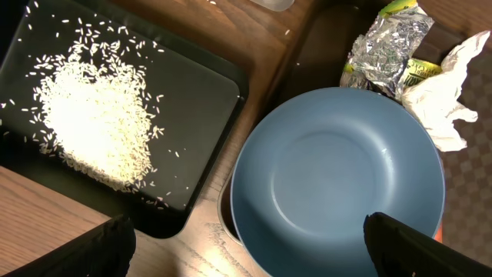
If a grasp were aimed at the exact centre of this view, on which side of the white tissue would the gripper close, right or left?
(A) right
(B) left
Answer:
B
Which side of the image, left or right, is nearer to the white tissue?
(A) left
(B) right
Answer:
B
